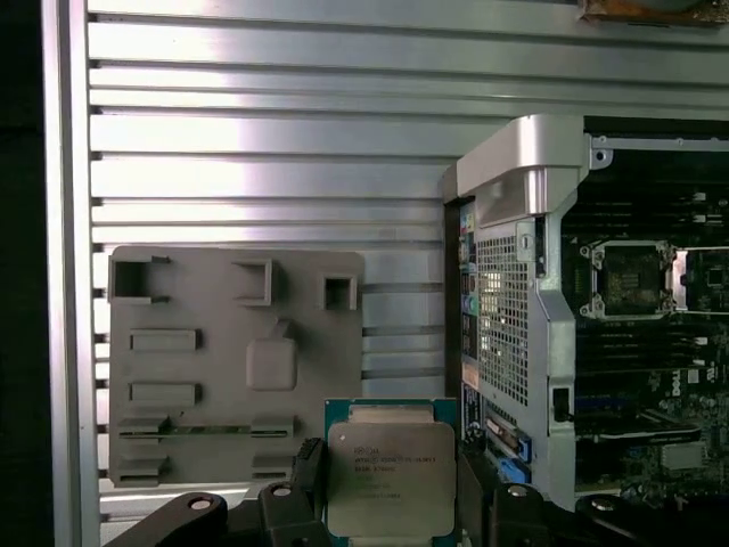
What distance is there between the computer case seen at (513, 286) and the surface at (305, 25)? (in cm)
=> 29.9 cm
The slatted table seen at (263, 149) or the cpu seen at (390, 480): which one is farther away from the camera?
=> the slatted table
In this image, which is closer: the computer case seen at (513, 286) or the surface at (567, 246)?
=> the computer case seen at (513, 286)
